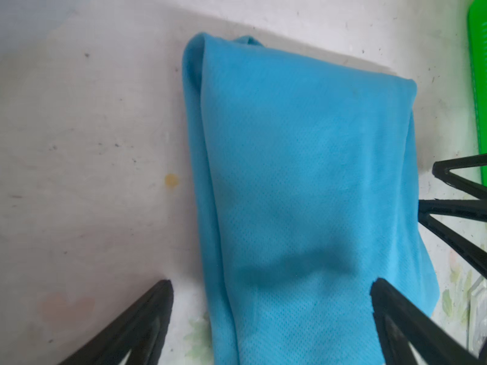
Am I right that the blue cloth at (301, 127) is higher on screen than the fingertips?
Yes.
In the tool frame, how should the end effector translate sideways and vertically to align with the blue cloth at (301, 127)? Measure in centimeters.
Move the gripper 1.3 cm to the right and 6.3 cm up.
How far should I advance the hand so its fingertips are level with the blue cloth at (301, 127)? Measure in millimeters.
38 mm more.
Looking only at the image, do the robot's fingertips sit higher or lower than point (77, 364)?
In the image, the robot's fingertips appear higher than point (77, 364).
